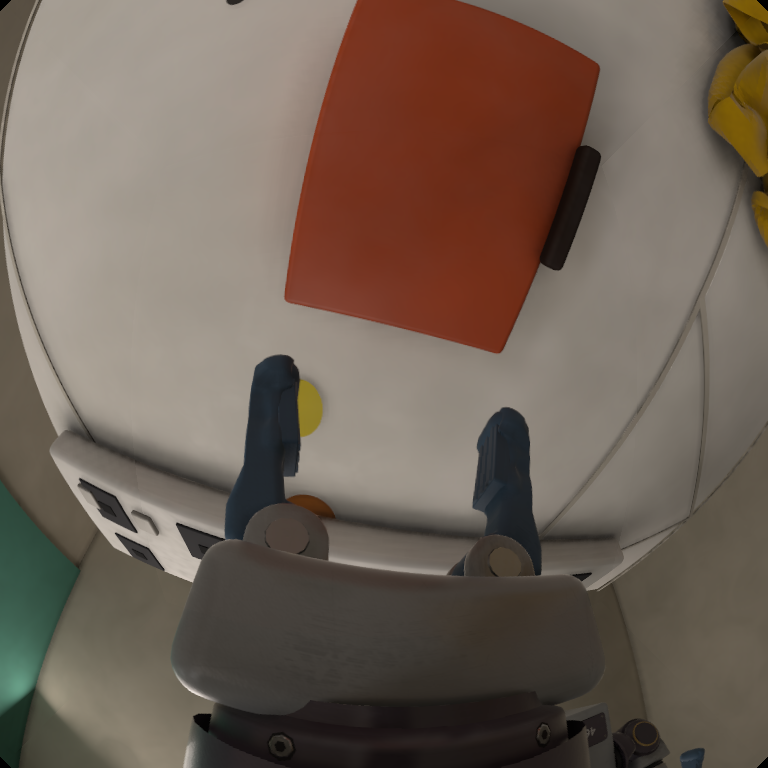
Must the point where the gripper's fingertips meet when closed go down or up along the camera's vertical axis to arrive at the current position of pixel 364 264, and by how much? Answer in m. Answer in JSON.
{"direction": "up", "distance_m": 0.059}

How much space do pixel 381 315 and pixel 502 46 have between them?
0.138m

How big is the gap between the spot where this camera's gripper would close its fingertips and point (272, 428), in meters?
0.052

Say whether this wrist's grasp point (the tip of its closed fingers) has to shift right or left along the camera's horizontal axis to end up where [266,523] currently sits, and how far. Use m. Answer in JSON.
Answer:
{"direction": "left", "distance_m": 0.029}

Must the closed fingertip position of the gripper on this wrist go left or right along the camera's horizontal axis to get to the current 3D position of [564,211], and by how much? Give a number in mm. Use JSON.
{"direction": "right", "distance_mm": 70}

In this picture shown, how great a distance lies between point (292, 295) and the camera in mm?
140

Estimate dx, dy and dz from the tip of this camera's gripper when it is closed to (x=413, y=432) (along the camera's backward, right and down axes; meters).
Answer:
(-0.138, 0.020, 0.032)

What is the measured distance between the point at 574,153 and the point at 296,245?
13.0cm

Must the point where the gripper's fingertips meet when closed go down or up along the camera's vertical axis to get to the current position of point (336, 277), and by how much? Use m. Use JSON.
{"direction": "up", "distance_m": 0.055}

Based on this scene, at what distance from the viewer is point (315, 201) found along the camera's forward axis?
11.7 cm

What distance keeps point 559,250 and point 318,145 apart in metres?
0.108

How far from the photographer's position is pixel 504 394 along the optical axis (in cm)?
23.7

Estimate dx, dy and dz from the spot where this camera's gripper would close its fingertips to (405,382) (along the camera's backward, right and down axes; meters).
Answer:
(-0.111, 0.011, -0.009)

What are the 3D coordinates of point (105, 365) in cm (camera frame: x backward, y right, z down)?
(-23.3, -27.3, -1.8)

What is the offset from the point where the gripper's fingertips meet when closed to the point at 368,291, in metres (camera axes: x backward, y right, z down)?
(-0.016, -0.011, -0.049)

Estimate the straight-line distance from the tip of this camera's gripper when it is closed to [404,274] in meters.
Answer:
0.057

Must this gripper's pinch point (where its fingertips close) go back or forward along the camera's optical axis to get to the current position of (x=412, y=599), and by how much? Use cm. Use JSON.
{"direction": "back", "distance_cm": 8.2}

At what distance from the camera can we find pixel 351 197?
116mm

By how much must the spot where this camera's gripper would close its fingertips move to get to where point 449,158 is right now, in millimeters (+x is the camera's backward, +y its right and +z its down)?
(17, 22, -98)

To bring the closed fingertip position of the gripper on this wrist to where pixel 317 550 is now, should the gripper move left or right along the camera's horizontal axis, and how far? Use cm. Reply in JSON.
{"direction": "left", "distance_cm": 1.8}
